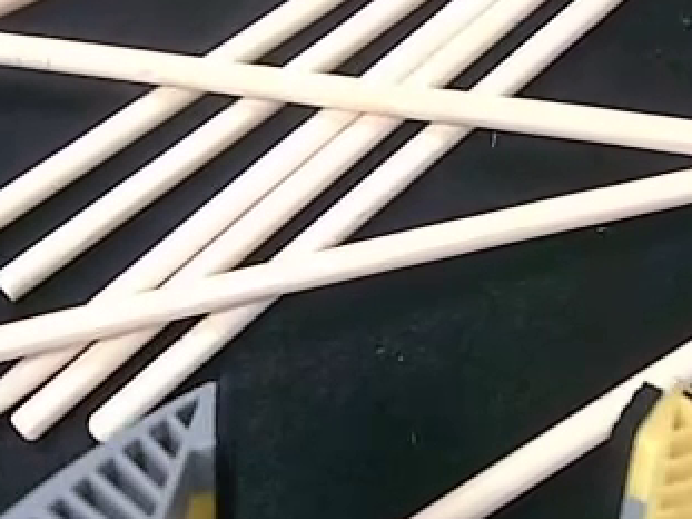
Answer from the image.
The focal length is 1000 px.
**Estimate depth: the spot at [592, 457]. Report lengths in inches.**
The depth is 6.5 inches.

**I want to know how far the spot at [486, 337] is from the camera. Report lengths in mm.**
That's 169 millimeters.

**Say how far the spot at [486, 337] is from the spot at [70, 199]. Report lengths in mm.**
It's about 77 millimeters.

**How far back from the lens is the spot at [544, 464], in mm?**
Roughly 161 millimeters from the viewpoint.

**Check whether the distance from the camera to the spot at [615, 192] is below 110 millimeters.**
No

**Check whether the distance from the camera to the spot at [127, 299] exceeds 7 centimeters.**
Yes

